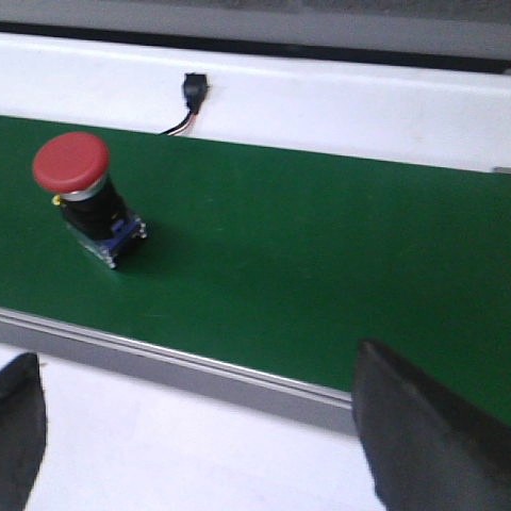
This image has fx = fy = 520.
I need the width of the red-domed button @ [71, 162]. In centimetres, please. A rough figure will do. Roughly 3cm
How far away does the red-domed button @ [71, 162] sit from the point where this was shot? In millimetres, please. Roughly 237mm
